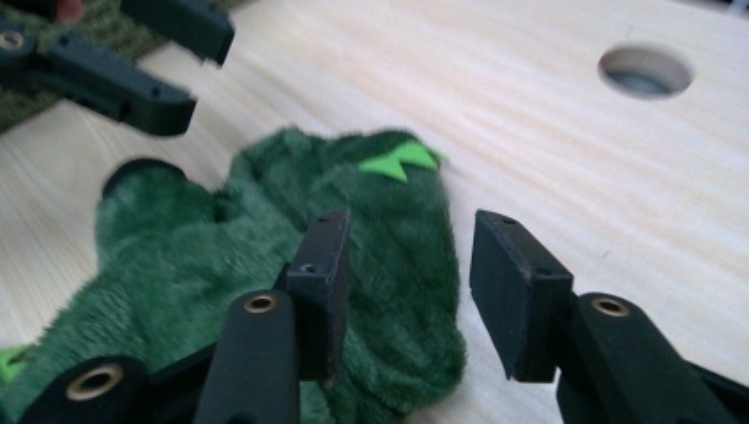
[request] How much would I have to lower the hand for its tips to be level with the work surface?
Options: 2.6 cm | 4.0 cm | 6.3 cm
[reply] 6.3 cm
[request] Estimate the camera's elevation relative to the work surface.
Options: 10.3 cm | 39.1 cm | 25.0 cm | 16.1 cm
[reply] 16.1 cm
